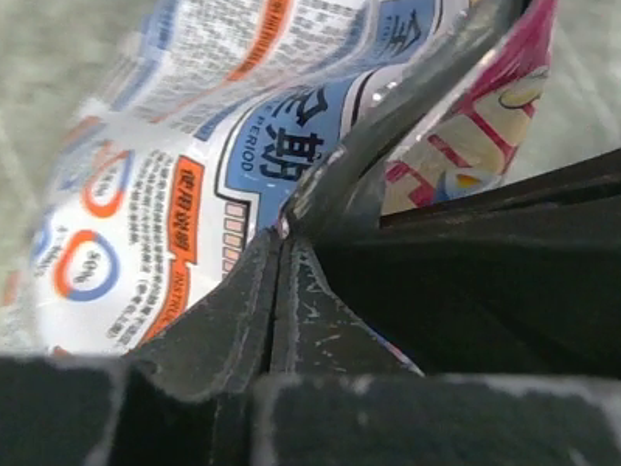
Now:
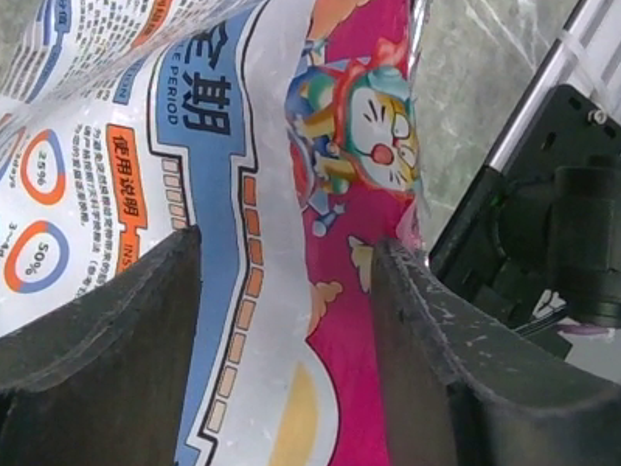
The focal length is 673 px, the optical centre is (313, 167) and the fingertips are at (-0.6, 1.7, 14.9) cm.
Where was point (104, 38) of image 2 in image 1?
[199, 63]
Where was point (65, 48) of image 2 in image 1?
[161, 65]
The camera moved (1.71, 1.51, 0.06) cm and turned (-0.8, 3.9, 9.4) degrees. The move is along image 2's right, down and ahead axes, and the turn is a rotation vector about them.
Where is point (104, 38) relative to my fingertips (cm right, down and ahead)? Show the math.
Match in image 1: (199, 63)
Lens distortion: small
Corrected for the turn = (199, 63) rotated by (0.8, -3.9, -9.4) degrees = (135, 76)
Disparity in y = 76 − 38 = 38 px
Pixels from centre = 76 − 167 = -91 px
Depth = (focal length × move down − pixels from centre × move ahead) ÷ disparity = (673 × 1.51 − (-91) × 0.06) ÷ 38 = (1016.23 − (-5.46)) ÷ 38 = 1021.69 ÷ 38 = 26.9 cm
Right of the camera = (x − centre x) × depth ÷ focal length = (104 − 313) × 26.9 ÷ 673 = -8.4 cm
Down from the camera = (y − centre y) × depth ÷ focal length = (38 − 167) × 26.9 ÷ 673 = -5.2 cm
Offset = (right, down, depth) − fingertips = (-8.4, -5.2, 26.9) − (-0.6, 1.7, 14.9) = (-7.8, -6.9, 12.0) cm
Between the fingers? no
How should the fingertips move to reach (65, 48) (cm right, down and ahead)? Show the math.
Match in image 1: (161, 65)
Lens distortion: small
Corrected for the turn = (161, 65) rotated by (0.8, -3.9, -9.4) degrees = (96, 84)
Disparity in y = 84 − 48 = 36 px
Pixels from centre = 84 − 167 = -83 px
Depth = (focal length × move down − pixels from centre × move ahead) ÷ disparity = (673 × 1.51 − (-83) × 0.06) ÷ 36 = (1016.23 − (-4.98)) ÷ 36 = 1021.21 ÷ 36 = 28.4 cm
Right of the camera = (x − centre x) × depth ÷ focal length = (65 − 313) × 28.4 ÷ 673 = -10.5 cm
Down from the camera = (y − centre y) × depth ÷ focal length = (48 − 167) × 28.4 ÷ 673 = -5.0 cm
Offset = (right, down, depth) − fingertips = (-10.5, -5.0, 28.4) − (-0.6, 1.7, 14.9) = (-9.9, -6.7, 13.5) cm
Between the fingers? no
